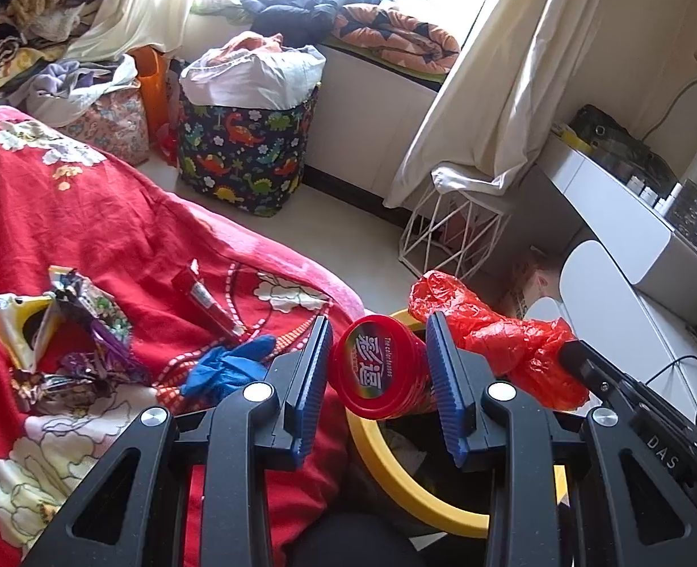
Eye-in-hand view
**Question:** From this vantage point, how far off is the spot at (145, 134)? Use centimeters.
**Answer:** 124.0

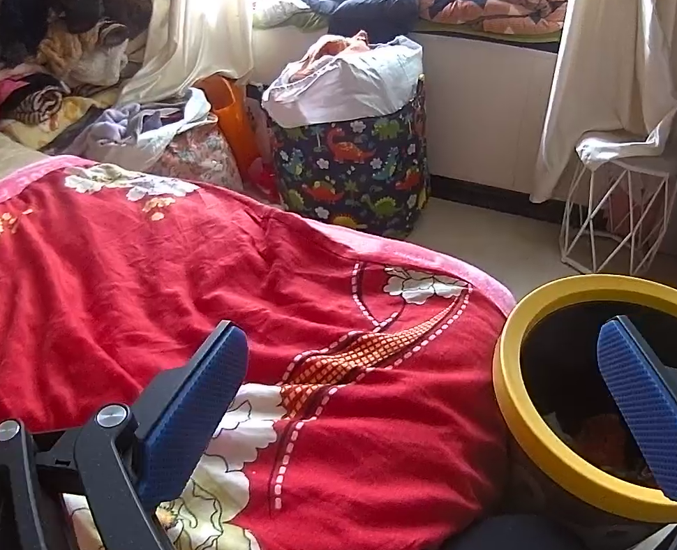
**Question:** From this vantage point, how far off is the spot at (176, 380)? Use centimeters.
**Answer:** 9.2

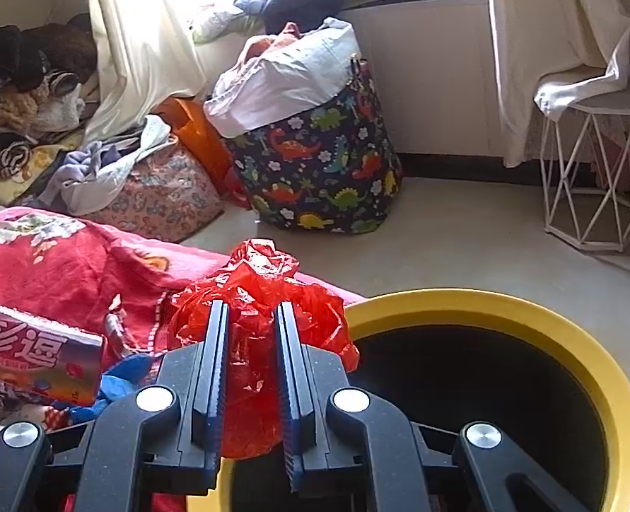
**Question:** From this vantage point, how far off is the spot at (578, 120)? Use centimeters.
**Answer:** 98.7

